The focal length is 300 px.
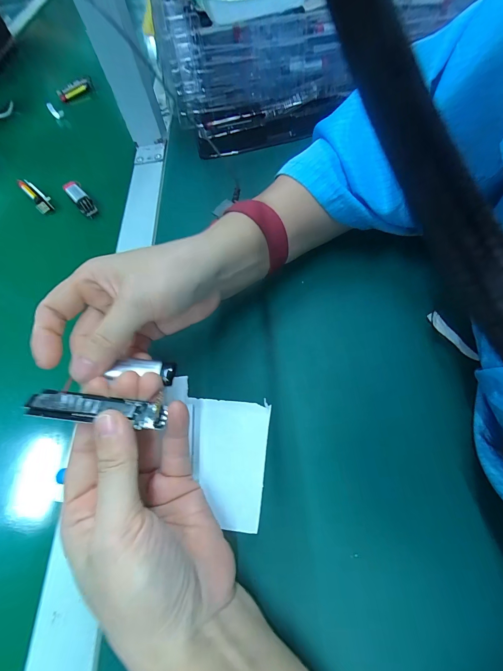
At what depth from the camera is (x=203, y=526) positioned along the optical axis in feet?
0.523

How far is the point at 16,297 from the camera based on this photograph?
628mm

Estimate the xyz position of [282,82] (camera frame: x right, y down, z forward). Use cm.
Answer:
(3.8, -30.3, 36.0)

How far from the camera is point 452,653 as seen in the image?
16.1 centimetres

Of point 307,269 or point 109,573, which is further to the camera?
point 307,269

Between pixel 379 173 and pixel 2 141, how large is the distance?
68.8 centimetres

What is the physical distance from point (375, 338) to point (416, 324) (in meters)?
0.035

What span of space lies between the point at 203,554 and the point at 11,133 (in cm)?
75.2

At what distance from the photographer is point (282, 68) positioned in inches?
13.73

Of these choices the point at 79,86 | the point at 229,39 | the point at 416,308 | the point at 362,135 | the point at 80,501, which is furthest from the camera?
the point at 79,86

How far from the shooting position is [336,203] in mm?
235

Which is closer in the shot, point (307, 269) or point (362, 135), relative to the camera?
point (362, 135)

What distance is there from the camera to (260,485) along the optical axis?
196 mm

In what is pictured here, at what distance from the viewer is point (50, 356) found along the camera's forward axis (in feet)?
0.584

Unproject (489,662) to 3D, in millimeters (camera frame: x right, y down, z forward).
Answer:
(126, 172, 159)

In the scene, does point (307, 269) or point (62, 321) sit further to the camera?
point (307, 269)

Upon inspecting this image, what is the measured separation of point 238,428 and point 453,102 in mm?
244

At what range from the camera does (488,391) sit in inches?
7.25

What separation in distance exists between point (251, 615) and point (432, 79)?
320 millimetres

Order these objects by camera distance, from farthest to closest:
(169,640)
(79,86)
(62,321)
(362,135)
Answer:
(79,86) > (362,135) > (62,321) > (169,640)

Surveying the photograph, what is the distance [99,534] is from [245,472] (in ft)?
0.327

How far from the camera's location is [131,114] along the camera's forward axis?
1.261ft

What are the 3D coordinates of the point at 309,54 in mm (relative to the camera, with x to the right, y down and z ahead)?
(67, -323, 347)
